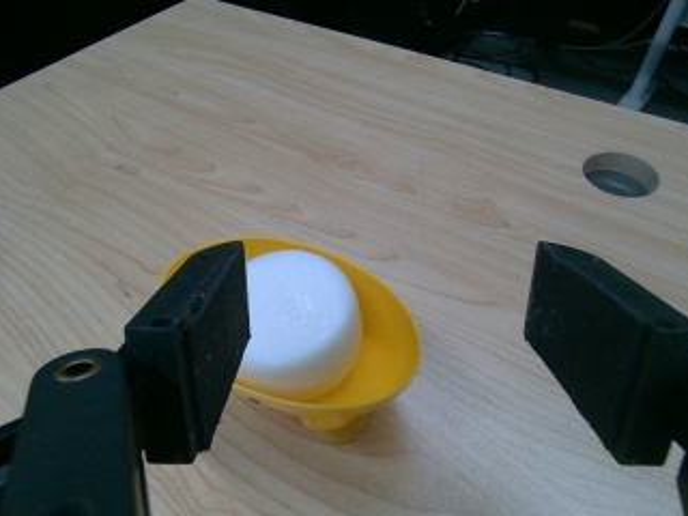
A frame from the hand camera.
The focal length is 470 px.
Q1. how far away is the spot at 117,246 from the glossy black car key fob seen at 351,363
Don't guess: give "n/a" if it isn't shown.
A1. n/a

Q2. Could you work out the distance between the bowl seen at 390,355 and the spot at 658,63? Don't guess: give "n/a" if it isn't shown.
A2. 152.5 centimeters.

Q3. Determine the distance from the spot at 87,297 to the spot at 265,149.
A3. 17.1 centimeters.

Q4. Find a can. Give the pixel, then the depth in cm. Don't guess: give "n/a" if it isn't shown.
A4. n/a

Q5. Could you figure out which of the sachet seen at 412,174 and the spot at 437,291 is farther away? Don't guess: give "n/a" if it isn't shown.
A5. n/a

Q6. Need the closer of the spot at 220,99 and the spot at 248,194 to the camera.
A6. The spot at 248,194.

